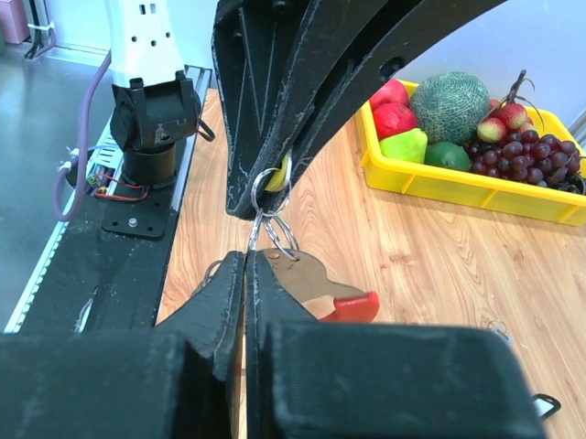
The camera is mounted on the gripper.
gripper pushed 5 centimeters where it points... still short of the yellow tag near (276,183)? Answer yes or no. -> no
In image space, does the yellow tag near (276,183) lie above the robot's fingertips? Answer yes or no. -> yes
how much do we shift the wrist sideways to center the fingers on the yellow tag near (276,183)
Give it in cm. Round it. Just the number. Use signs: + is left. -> -2
